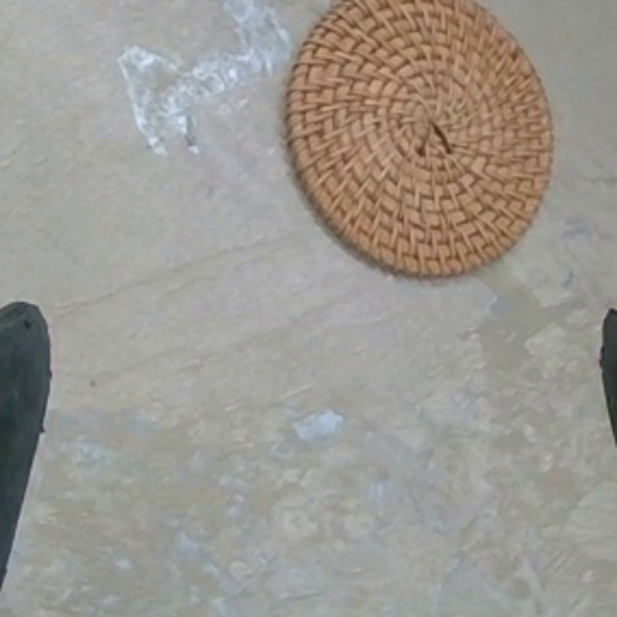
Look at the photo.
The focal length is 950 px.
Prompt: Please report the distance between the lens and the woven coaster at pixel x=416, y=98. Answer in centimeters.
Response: about 31.2 centimeters

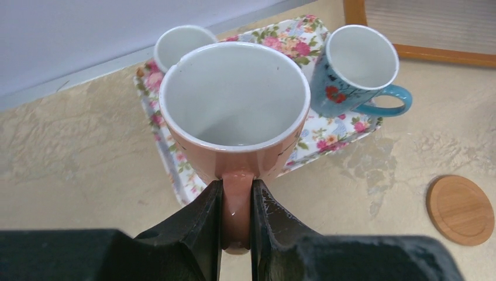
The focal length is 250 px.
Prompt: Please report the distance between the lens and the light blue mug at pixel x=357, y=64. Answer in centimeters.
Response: about 31.3 centimeters

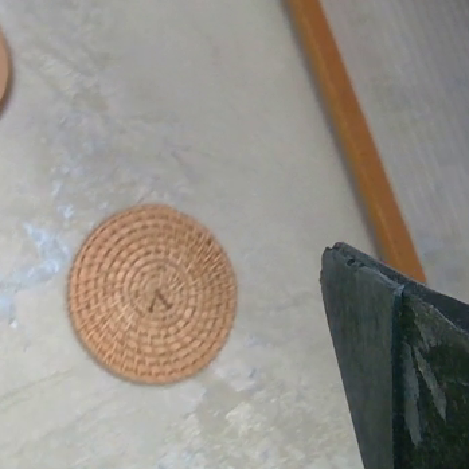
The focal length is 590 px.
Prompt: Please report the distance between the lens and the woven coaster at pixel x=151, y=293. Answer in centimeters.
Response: about 32.8 centimeters

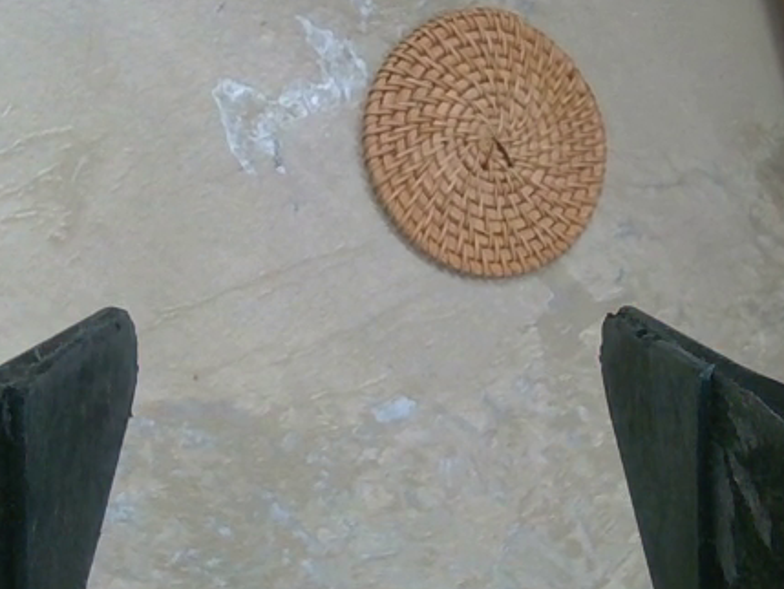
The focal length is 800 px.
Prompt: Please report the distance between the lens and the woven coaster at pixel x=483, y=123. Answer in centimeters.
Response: about 29.3 centimeters

